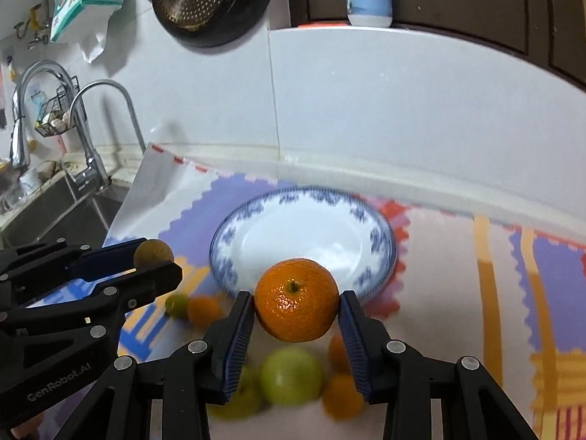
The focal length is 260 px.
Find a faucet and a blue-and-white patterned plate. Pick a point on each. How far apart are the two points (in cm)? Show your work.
Faucet: at (94, 172), depth ≈ 50.1 cm
Blue-and-white patterned plate: at (335, 229), depth ≈ 32.7 cm
Offset across the image ≈ 57.8 cm
Depth offset = 50.1 - 32.7 = 17.4 cm
Straight-line distance = √(offset across the image² + depth offset²) = √(57.8² + 17.4²) = 60.4 cm
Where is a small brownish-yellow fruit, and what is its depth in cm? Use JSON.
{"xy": [153, 252], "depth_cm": 13.5}
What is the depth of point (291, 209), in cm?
36.2
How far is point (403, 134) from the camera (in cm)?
30.5
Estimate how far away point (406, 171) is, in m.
0.334
